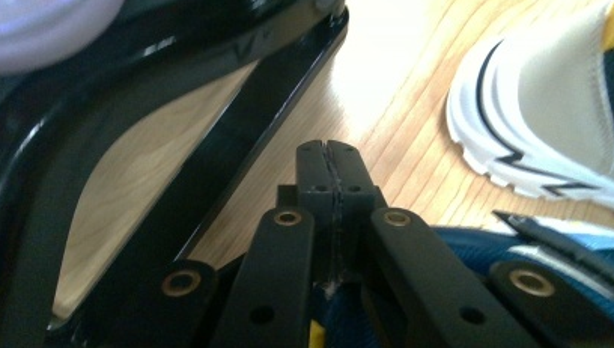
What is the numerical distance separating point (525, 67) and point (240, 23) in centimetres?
12.4

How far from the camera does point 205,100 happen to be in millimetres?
191

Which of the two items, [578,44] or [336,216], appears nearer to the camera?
[336,216]

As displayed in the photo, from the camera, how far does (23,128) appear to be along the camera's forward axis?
7.0 cm

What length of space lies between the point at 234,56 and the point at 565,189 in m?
0.165

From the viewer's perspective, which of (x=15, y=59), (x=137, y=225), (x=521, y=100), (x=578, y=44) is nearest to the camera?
(x=15, y=59)

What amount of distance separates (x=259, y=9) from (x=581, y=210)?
196 mm

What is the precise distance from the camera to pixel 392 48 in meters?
0.196

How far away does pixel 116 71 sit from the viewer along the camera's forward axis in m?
0.074

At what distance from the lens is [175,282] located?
6.2 centimetres

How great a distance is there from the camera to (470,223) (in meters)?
0.175

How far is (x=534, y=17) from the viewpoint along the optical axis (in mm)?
200

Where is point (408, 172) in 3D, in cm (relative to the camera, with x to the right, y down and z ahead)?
(5.6, -0.1, 18.1)

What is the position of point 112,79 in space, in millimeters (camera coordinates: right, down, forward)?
(-45, -22, 75)

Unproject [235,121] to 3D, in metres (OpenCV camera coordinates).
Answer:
(-0.039, -0.029, 0.176)

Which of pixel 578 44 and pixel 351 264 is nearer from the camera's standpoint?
pixel 351 264

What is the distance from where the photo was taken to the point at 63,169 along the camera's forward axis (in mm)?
79

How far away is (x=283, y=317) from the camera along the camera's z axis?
0.168 feet

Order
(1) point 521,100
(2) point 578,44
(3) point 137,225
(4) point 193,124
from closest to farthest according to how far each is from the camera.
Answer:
(2) point 578,44
(1) point 521,100
(3) point 137,225
(4) point 193,124

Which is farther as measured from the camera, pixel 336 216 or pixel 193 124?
pixel 193 124

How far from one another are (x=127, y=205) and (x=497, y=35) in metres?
0.239

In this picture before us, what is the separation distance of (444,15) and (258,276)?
0.672 feet

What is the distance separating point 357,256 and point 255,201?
98 mm
